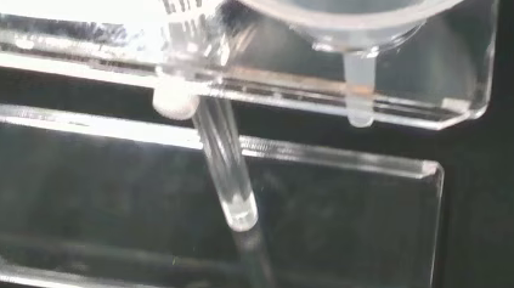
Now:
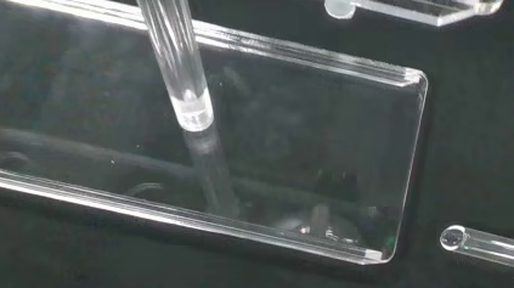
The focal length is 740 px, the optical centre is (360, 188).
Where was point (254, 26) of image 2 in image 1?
[289, 136]
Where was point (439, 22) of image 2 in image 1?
[438, 127]
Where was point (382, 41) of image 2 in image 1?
[399, 140]
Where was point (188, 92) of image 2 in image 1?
[236, 197]
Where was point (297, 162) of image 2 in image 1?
[332, 251]
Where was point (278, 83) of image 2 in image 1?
[312, 183]
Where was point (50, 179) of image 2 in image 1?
[119, 282]
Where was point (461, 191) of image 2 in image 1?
[481, 266]
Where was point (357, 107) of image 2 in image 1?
[382, 198]
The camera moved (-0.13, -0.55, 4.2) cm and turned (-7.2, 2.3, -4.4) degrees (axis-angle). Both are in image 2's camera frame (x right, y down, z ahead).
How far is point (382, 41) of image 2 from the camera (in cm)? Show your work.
Match in image 1: (399, 140)
Lens distortion: small
With the camera's turn undone = (399, 140) rotated by (7.2, -2.3, 4.4) degrees = (377, 48)
Disparity in y = 48 - 41 = 7 px, too small to triangulate
Depth by eye ≈ 35.7 cm
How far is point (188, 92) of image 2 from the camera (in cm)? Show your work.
Match in image 1: (236, 197)
Lens distortion: small
With the camera's turn undone = (236, 197) rotated by (7.2, -2.3, 4.4) degrees = (207, 93)
Disparity in x = 207 - 188 = 19 px
Pixels from centre = 207 - 360 = -153 px
Depth = (focal length × move right - pixels from centre × move ahead) / disparity = (740 × (-0.13) - (-153) × 4.2) / 19 = (-96.2 - (-642.6)) / 19 = 546.4 / 19 = 28.8 cm
